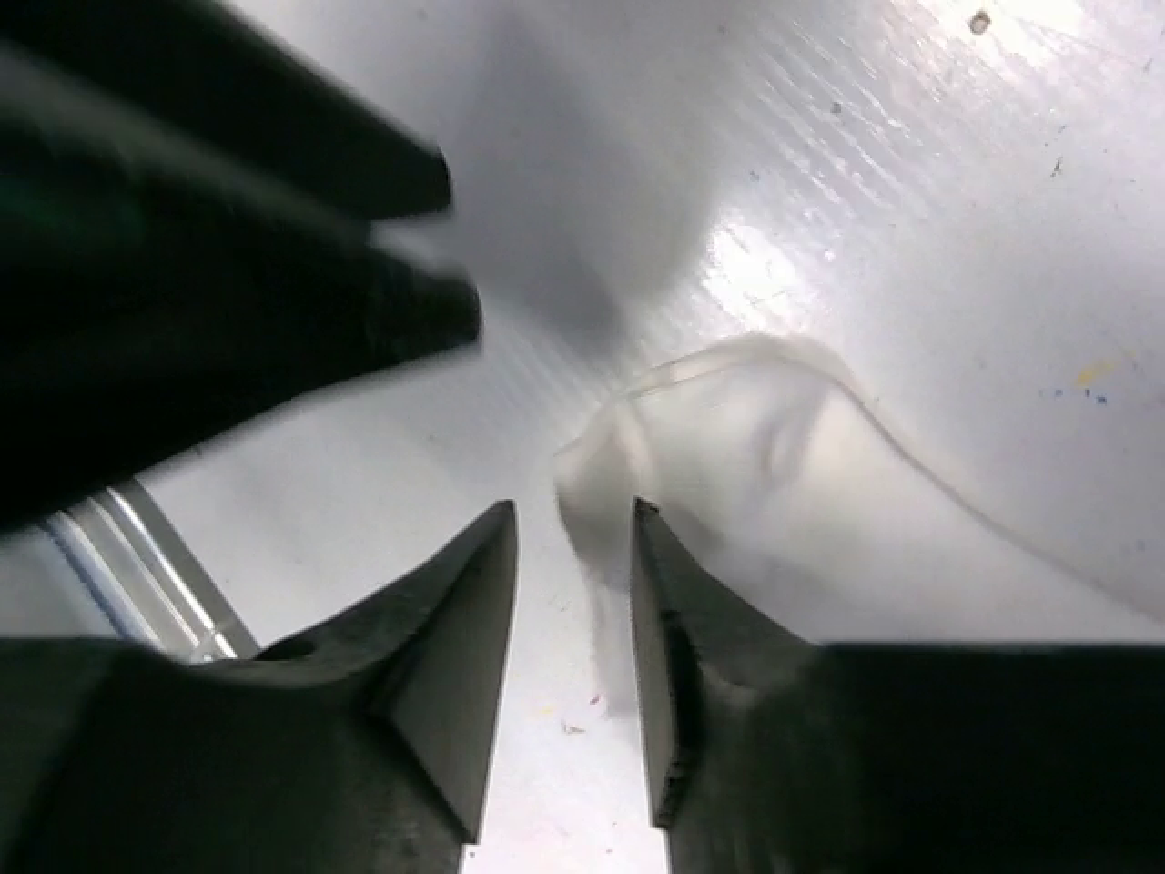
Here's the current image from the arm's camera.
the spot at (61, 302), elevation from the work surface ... 3.7 inches
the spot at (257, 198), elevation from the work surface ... 3.0 inches
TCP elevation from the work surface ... 0.7 inches
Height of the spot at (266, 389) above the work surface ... 2.8 inches
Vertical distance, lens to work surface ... 5.3 inches
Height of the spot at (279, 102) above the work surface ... 2.0 inches
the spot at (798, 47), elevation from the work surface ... 0.0 inches
